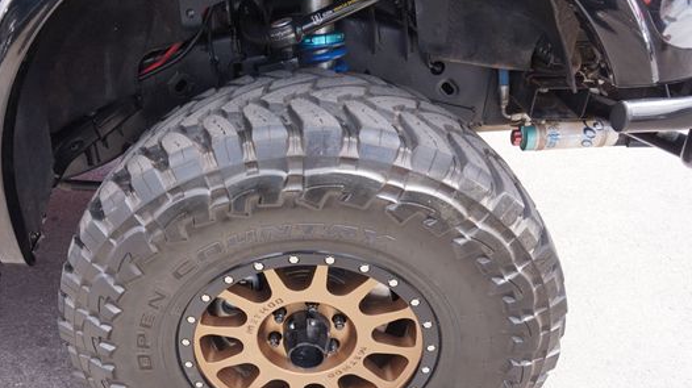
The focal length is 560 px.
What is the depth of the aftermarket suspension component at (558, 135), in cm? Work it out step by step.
Edges: (510, 139), (618, 133)
Physical size ~ 25.4 cm
Apparent size = sqrt((618 - 510)**2 + (139 - 133)**2) = 108 px
Depth = focal length * physical size / apparent size = 560 * 25.4 / 108 = 131.7 cm
